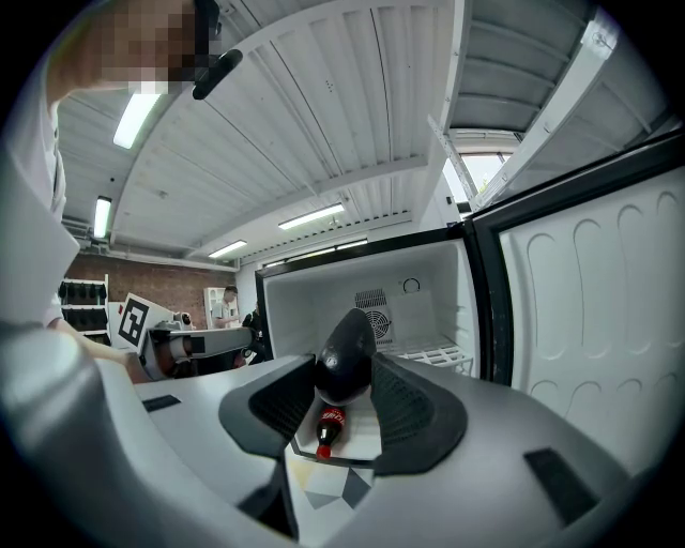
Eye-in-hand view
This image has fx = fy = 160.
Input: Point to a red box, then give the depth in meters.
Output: No red box in view, so I can't say.
Input: Pick the nearer of the point at x=395, y=241 and the point at x=240, y=234.
Output: It's the point at x=395, y=241.
